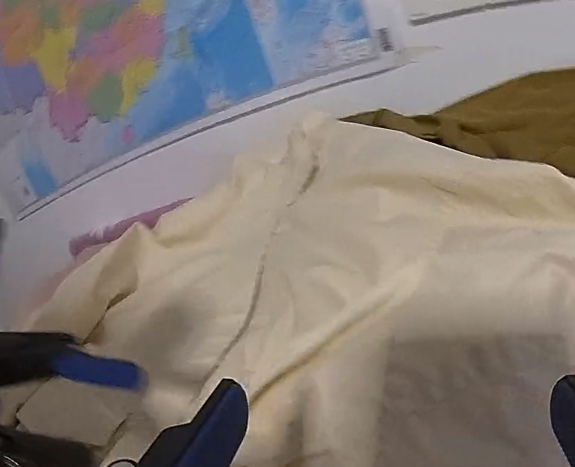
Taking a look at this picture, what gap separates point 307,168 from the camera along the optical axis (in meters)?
0.453

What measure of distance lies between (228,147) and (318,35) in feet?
0.674

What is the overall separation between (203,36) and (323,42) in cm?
16.4

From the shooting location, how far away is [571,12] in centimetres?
31.7

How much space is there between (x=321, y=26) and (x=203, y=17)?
0.524 feet

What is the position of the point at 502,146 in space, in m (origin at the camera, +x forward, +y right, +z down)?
(0.346, 0.188, -0.082)

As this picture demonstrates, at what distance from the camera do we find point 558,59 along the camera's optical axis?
1.162 ft

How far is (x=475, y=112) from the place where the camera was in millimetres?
388

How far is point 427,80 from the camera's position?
1.439 feet

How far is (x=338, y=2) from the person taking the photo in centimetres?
43.5

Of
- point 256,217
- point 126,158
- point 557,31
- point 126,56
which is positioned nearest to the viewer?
point 557,31

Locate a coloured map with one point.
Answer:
(130, 8)

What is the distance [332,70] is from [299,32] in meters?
0.062

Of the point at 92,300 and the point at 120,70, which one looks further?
the point at 120,70

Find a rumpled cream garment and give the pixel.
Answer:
[395,307]

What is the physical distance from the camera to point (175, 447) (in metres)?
0.078

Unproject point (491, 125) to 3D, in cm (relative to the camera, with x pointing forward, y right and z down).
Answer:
(36.7, 18.7, -10.7)

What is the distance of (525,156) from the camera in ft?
1.070

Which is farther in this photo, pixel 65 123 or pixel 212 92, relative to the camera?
pixel 65 123
